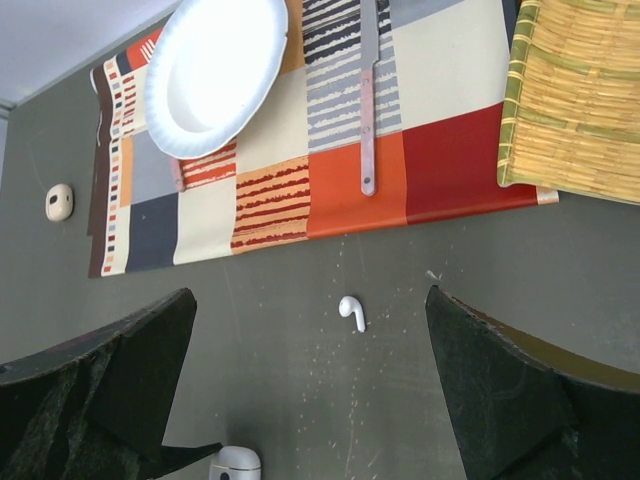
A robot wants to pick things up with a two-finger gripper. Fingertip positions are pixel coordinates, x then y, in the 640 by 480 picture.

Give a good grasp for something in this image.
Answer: [[344, 323], [356, 290]]

